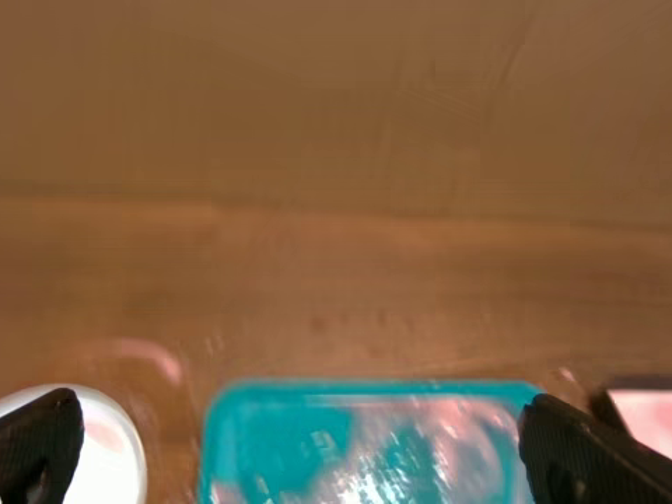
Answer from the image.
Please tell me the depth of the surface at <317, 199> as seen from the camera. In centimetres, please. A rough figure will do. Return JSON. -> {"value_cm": 72}
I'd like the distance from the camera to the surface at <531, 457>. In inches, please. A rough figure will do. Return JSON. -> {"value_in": 4}
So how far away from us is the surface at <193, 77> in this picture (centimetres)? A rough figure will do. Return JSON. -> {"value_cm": 56}
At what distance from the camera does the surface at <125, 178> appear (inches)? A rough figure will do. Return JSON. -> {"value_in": 26}
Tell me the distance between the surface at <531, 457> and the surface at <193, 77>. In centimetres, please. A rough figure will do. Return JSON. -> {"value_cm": 58}
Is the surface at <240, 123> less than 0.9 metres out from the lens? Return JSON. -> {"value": true}
